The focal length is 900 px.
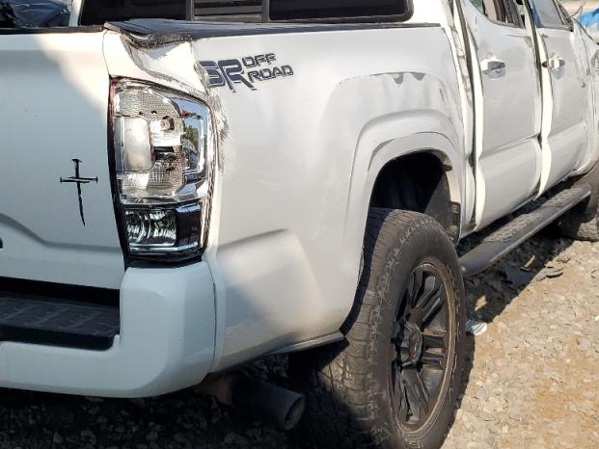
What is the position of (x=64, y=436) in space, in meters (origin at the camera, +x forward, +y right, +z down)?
(3.32, -0.87, 0.79)

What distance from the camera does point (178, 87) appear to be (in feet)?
7.07

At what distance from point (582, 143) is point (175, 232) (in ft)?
13.2

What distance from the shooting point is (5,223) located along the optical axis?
7.71 feet

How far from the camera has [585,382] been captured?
4099mm

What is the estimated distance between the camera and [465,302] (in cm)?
347

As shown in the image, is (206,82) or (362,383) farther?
(362,383)

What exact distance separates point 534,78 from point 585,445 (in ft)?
6.37

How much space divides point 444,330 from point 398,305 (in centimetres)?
38

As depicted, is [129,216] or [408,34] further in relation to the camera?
[408,34]

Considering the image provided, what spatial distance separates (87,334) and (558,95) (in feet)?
11.7

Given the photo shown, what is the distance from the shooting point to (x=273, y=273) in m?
2.42

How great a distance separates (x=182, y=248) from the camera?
7.18ft

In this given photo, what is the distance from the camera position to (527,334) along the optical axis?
4688 mm

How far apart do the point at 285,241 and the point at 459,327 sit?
46.4 inches

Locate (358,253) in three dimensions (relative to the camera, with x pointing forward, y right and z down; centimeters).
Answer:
(272, 17, 9)

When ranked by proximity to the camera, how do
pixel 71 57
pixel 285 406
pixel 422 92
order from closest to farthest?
pixel 71 57, pixel 285 406, pixel 422 92

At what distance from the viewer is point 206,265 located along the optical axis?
2.22m

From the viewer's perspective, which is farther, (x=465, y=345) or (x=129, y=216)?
(x=465, y=345)

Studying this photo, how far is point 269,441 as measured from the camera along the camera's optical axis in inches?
134

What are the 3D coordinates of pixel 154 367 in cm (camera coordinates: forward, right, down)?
(216, -35, 34)

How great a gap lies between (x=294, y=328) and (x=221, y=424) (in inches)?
43.7

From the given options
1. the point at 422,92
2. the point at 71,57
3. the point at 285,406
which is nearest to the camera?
the point at 71,57
